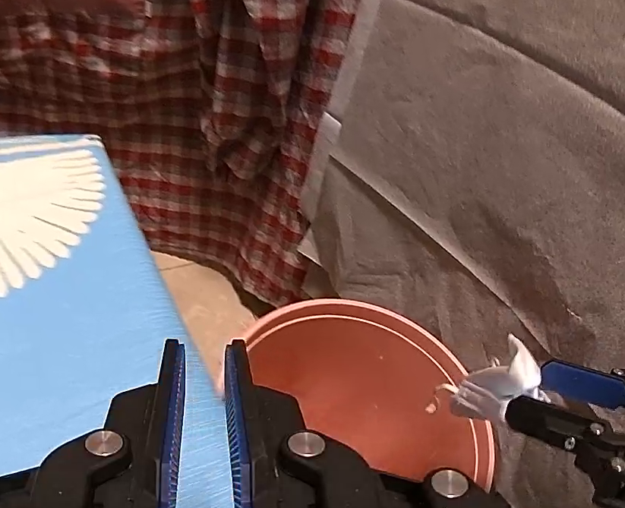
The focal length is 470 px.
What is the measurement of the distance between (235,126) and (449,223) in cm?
28.4

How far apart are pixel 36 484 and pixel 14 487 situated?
1.1 centimetres

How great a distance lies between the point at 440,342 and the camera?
0.442 m

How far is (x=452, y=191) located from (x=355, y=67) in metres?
0.166

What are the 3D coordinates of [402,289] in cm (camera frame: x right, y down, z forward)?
(9.3, 3.6, 47.3)

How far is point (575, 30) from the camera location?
27.8 cm

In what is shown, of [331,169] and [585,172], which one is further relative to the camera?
[331,169]

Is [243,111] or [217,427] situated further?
[243,111]

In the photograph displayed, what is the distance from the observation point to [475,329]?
0.412 m

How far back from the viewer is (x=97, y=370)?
0.253m

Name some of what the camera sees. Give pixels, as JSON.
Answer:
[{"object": "white mask", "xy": [494, 388]}]

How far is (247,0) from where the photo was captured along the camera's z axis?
423 mm

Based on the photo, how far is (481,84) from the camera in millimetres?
358

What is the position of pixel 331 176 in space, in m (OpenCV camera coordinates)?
(0.022, -0.085, 0.517)

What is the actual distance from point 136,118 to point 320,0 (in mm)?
316

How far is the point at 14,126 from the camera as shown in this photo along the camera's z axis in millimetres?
616

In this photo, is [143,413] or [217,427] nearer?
[143,413]

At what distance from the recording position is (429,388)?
44.0cm
